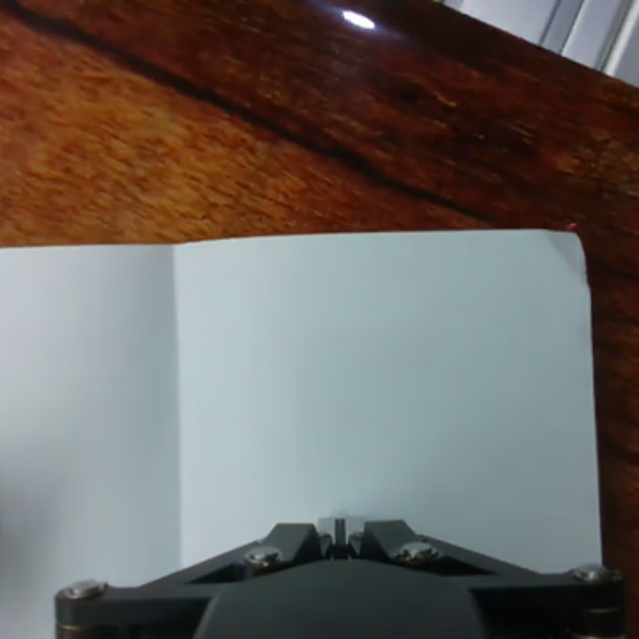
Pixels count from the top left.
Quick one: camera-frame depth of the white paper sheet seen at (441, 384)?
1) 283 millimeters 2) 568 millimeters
1) 283 millimeters
